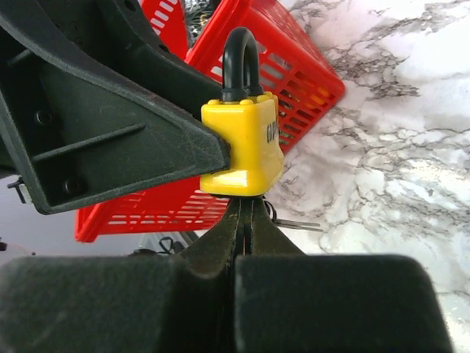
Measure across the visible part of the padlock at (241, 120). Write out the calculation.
Actual size ≈ 6.4 cm
Edge pixels: (241, 196), (243, 28)
Size in pixels = √((243 - 241)² + (196 - 28)²) = 168 px
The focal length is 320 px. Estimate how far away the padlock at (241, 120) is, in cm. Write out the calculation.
Depth = focal length · actual size / size in pixels = 320 · 6.4 / 168 = 12.2 cm
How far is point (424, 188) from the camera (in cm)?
35.2
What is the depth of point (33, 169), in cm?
12.4
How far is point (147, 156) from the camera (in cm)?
12.4
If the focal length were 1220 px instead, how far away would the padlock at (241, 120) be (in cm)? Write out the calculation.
Depth = focal length · actual size / size in pixels = 1220 · 6.4 / 168 = 46.5 cm
